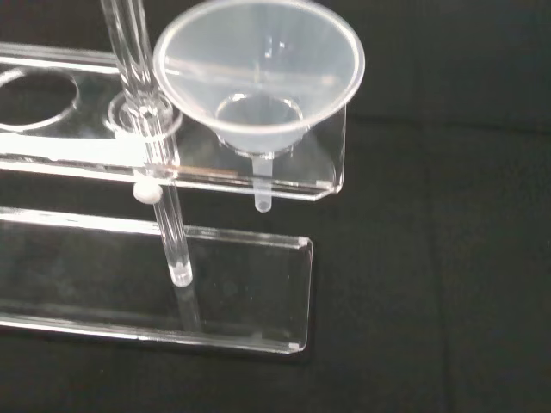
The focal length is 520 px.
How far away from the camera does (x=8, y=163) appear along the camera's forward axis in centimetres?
24.2

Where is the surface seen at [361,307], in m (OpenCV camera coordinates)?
(0.064, 0.077, 0.406)

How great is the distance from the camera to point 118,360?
37.2 cm

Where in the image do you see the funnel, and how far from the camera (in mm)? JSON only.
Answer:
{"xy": [259, 72], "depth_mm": 265}

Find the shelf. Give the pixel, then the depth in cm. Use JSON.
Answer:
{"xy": [60, 158], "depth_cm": 24.2}

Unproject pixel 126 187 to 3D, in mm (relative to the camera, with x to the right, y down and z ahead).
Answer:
(-132, -18, 461)

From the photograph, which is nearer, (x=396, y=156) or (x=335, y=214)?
(x=335, y=214)

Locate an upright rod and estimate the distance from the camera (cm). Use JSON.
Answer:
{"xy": [159, 172], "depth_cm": 24.2}

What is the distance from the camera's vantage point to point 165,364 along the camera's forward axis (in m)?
0.37

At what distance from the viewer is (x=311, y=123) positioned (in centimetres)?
20.8

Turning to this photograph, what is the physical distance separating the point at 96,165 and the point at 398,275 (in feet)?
0.88

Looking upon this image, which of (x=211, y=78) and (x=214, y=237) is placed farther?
(x=214, y=237)

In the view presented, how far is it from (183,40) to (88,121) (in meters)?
0.06

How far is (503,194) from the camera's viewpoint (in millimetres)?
481

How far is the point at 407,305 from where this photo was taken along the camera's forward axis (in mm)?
410

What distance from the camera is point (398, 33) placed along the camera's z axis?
612 mm

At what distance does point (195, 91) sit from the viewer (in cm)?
23.6

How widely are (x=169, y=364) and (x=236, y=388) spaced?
5.0 cm

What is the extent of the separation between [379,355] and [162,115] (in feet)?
0.79

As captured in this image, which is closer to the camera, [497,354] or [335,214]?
[497,354]
